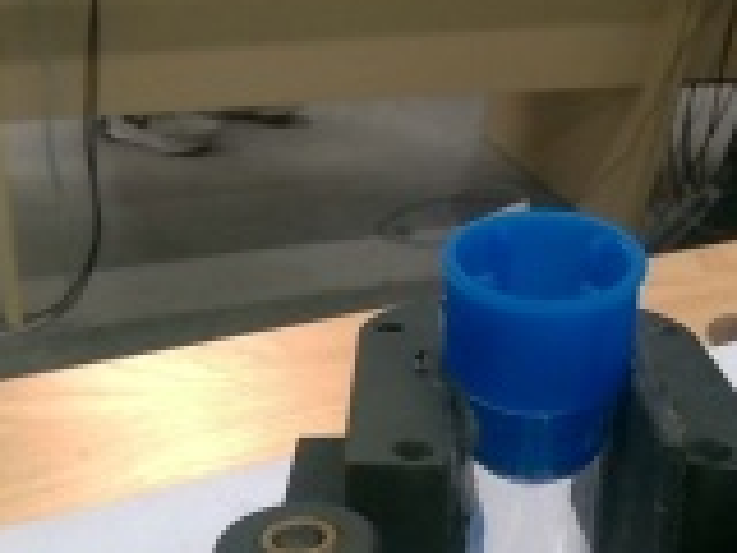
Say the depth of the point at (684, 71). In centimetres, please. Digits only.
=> 181
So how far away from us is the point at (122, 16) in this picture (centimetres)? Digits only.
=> 142
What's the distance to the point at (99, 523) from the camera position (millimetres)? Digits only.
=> 306
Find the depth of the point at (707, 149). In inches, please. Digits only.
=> 72
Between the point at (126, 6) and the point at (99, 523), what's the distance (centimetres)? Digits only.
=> 122
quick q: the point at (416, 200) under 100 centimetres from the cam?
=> No.
